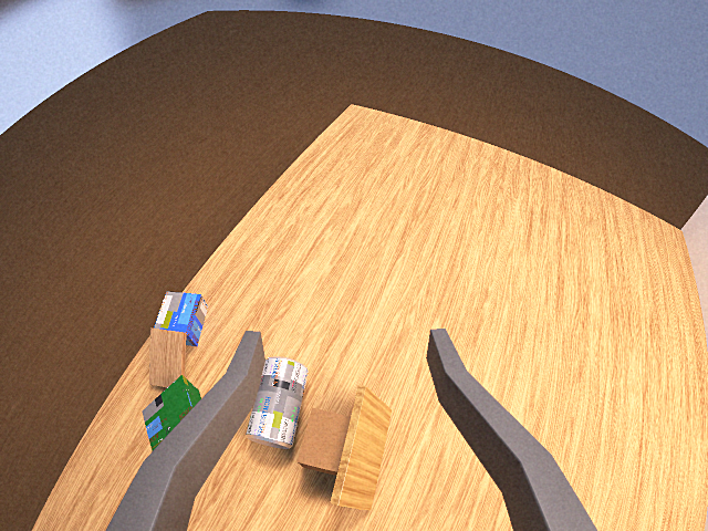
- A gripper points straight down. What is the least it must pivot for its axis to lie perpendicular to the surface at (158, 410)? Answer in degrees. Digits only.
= 34
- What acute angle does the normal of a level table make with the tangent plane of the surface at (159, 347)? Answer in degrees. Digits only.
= 62
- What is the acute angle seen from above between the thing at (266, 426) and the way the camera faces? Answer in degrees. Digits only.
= 6
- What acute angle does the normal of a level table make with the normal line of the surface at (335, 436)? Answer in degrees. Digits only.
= 0
